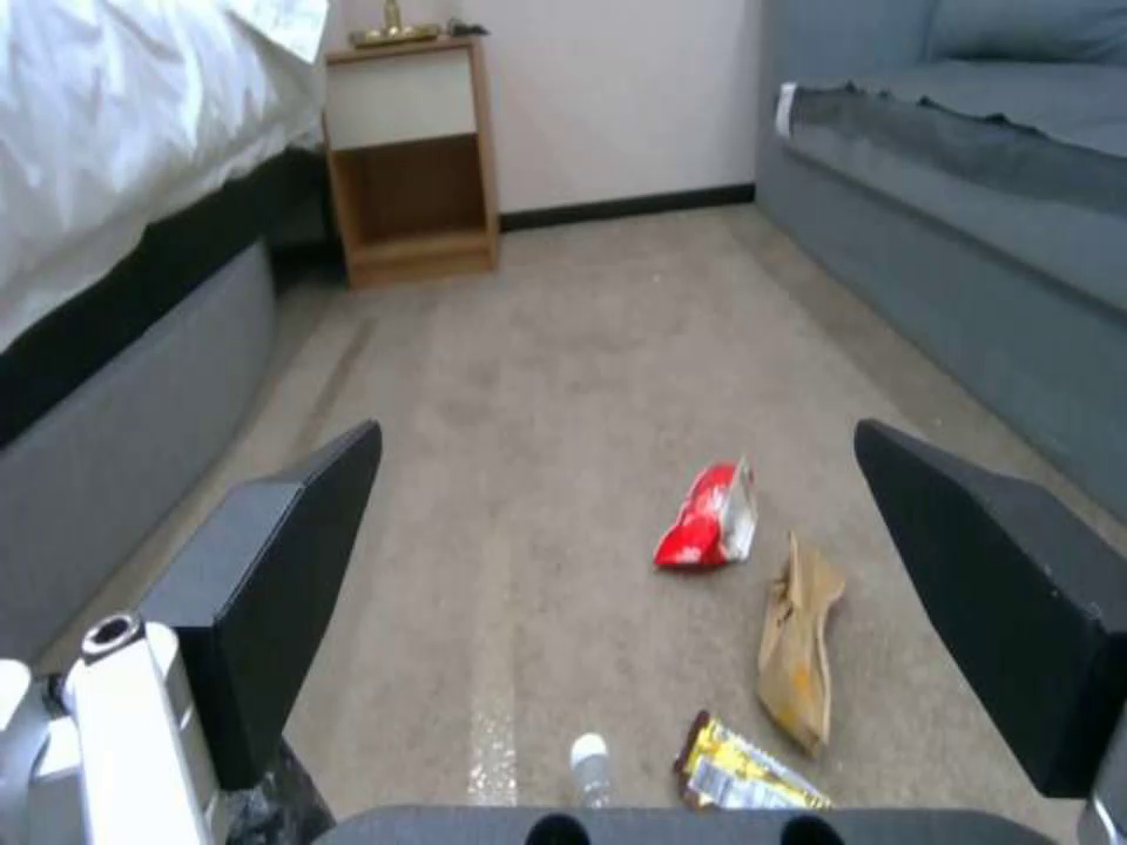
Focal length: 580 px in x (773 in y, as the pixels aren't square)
Tell me how wide the tan paper wrapper @ (798, 642) is. 2.5in
Which one is closer up, the red-and-white snack bag or the yellow-brown candy wrapper @ (739, 770)? the yellow-brown candy wrapper
Depth estimate for the tan paper wrapper @ (798, 642), please. 20.8in
